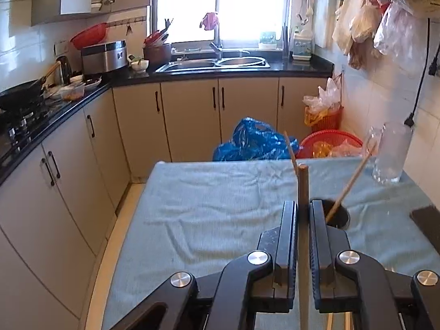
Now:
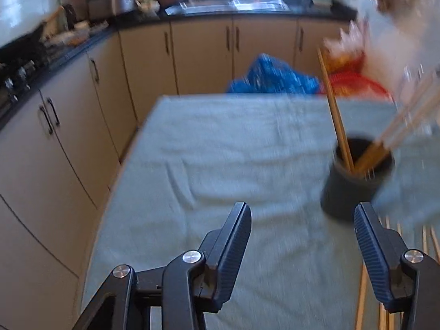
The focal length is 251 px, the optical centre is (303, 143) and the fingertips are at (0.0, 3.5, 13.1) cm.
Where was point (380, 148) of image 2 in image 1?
[337, 207]
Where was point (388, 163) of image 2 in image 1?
[345, 217]
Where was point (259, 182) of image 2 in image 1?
[244, 238]
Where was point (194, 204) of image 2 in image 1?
[191, 257]
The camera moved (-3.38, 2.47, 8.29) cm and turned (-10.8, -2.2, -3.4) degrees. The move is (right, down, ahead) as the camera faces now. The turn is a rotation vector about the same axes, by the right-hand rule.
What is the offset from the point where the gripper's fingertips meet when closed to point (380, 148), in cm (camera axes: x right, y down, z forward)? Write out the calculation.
Match in image 1: (337, 207)
Lens distortion: small
With the camera's turn undone = (337, 207) rotated by (10.8, 2.2, 3.4) degrees = (343, 161)
Disparity in x = 343 − 380 = -37 px
Pixels from centre = 343 − 303 = 40 px
Depth = (focal length × move right − pixels from centre × move ahead) ÷ disparity = (251 × (-3.38) − 40 × 8.29) ÷ (-37) = (-848.38 − 331.6) ÷ (-37) = -1179.98 ÷ (-37) = 31.9 cm
Right of the camera ≈ 10.1 cm
Down from the camera ≈ 0.7 cm
Offset = (right, down, depth) − fingertips = (10.1, 0.7, 31.9) − (0.0, 3.5, 13.1) = (10.1, -2.8, 18.8) cm
Between the fingers? no
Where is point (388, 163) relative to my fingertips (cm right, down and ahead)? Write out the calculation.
Match in image 1: (345, 217)
Lens distortion: too large to triangulate
Estimated depth ≈ 31.1 cm
Right of the camera ≈ 11.0 cm
Down from the camera ≈ 2.7 cm
Offset = (right, down, depth) − fingertips = (11.0, 2.7, 31.1) − (0.0, 3.5, 13.1) = (11.0, -0.8, 18.0) cm
Between the fingers? no
